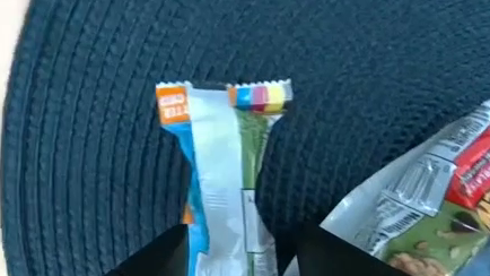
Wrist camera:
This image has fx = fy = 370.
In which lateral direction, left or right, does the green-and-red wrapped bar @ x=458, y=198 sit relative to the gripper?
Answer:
Hmm, right.
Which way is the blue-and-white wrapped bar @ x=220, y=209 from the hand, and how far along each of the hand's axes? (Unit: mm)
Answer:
To get to the blue-and-white wrapped bar @ x=220, y=209: 8 millimetres to the left, 9 millimetres up and 4 millimetres forward.
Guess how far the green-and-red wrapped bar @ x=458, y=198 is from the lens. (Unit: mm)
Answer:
Looks like 114 millimetres.
